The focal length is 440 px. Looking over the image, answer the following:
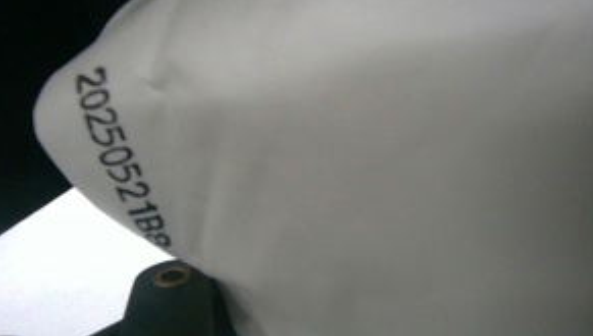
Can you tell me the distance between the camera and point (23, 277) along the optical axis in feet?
1.06

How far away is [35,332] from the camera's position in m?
0.27

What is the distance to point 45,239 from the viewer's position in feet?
1.19

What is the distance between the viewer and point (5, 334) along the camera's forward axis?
27.3cm

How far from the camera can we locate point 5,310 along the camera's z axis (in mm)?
294

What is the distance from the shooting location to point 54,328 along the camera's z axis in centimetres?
26.8

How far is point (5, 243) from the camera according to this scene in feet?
1.22

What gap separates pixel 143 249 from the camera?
0.32 metres

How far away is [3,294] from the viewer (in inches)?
12.23
